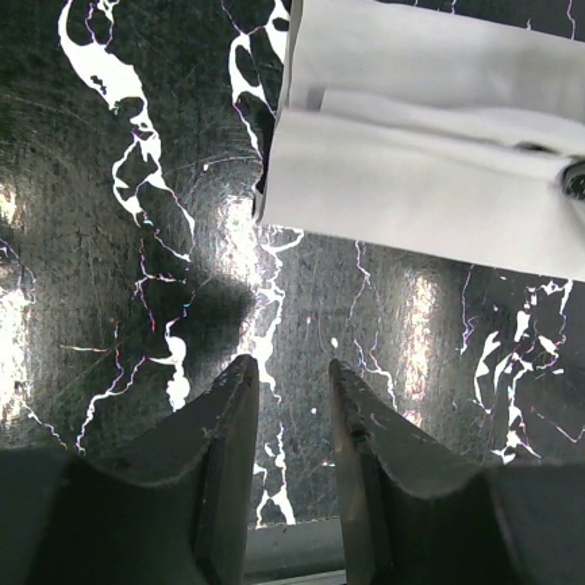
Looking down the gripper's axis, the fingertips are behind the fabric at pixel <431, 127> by 0.099 m.
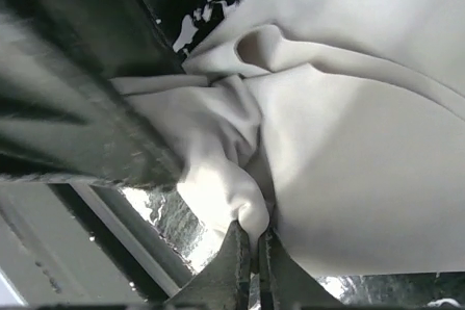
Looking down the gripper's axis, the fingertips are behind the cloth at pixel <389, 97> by 0.009 m.
